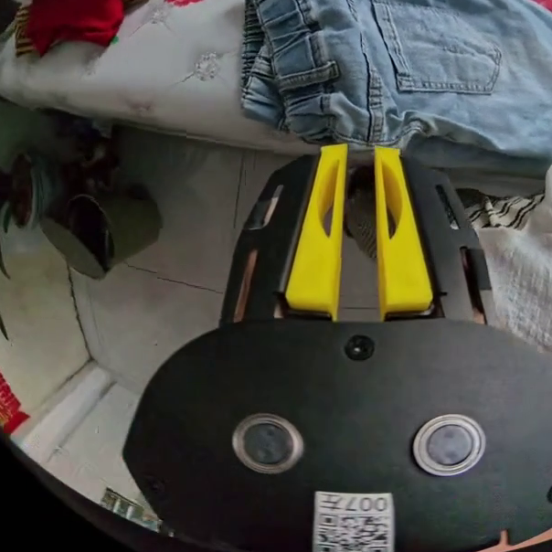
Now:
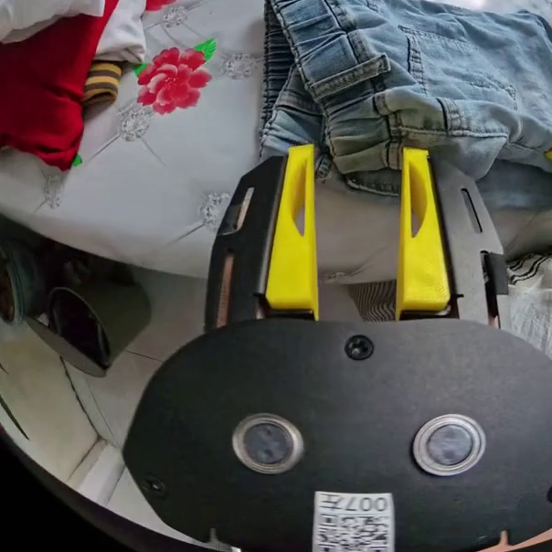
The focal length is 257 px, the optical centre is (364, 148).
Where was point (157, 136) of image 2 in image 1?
[175, 20]
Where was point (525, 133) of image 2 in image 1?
moved
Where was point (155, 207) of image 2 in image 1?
[165, 65]
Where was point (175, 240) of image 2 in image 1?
[174, 87]
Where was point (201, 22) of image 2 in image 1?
out of view
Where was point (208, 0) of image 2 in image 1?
out of view
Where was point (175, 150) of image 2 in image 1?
[186, 28]
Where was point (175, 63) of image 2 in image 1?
out of view
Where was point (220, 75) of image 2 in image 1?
out of view
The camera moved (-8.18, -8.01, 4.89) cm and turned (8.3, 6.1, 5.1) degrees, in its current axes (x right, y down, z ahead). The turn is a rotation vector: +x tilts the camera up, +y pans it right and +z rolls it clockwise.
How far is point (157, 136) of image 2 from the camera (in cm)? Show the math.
Match in image 1: (175, 20)
Lens distortion: too large to triangulate
Depth ≈ 16.2 cm
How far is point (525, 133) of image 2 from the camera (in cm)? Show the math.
Match in image 1: it moved, so can't triangulate
Depth ≈ 20.3 cm
